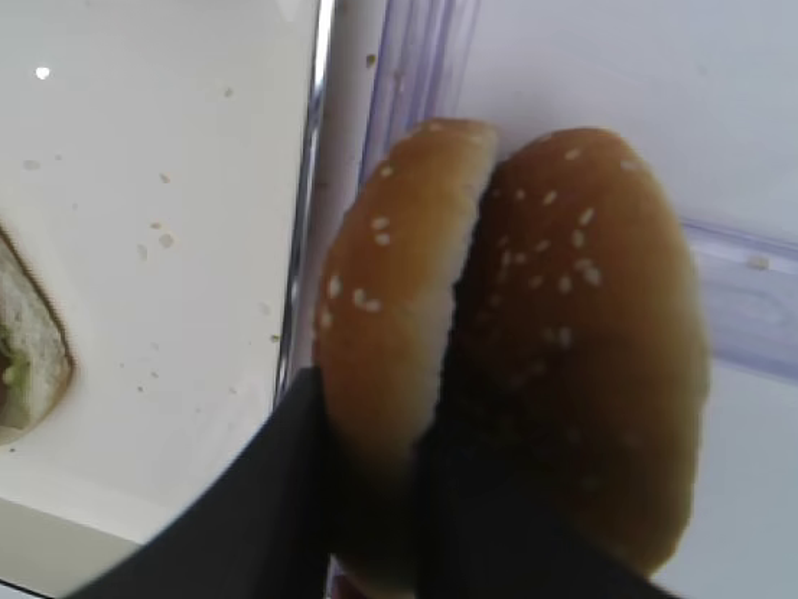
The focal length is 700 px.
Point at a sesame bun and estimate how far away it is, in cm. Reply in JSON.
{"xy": [397, 256], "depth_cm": 9.9}
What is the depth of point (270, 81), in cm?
17.5
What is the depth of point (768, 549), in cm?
19.7
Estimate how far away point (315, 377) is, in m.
0.112
